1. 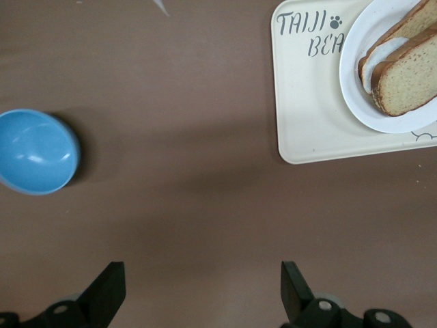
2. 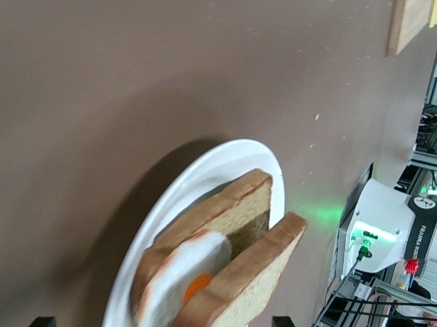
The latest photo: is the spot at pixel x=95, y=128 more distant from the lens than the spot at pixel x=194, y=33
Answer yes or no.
No.
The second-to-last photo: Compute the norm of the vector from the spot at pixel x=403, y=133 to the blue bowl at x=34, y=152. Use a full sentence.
The spot at pixel x=403, y=133 and the blue bowl at x=34, y=152 sit about 65.2 centimeters from each other.
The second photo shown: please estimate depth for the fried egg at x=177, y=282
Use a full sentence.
The distance from the camera to the fried egg at x=177, y=282 is 23.6 centimeters.
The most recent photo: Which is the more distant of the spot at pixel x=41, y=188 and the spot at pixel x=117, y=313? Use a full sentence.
Looking at the spot at pixel x=41, y=188 and the spot at pixel x=117, y=313, the one further back is the spot at pixel x=117, y=313.
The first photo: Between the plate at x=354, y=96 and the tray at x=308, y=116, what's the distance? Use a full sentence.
A string stretched from the plate at x=354, y=96 to the tray at x=308, y=116 would measure 8.2 centimeters.
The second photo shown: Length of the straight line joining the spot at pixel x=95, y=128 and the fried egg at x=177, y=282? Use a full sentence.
distance from the spot at pixel x=95, y=128 to the fried egg at x=177, y=282 is roughly 10.6 centimeters
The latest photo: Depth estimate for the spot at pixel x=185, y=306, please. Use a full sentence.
The distance from the camera to the spot at pixel x=185, y=306 comes out to 23.1 centimeters.
